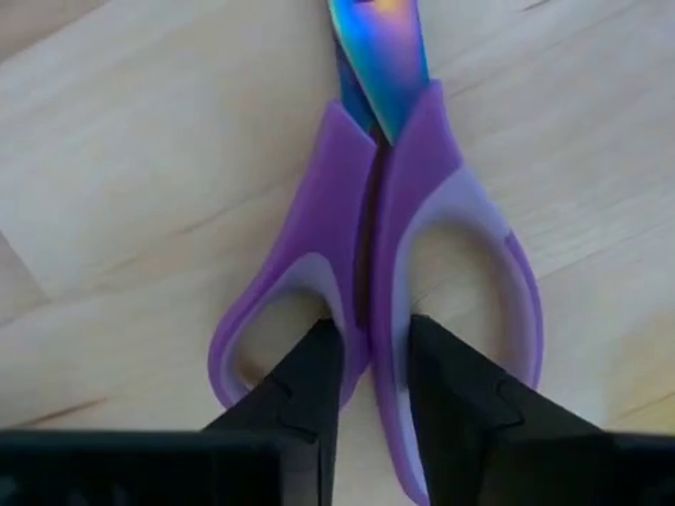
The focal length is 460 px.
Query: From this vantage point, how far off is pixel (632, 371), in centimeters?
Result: 11.5 cm.
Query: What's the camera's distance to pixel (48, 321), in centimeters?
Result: 10.0 cm.
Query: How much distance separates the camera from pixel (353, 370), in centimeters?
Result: 10.0 cm.
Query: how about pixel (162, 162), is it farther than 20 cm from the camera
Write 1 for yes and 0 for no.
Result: 0
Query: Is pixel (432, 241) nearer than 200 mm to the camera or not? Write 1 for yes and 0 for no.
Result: 1
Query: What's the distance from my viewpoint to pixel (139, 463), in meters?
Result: 0.034 m.
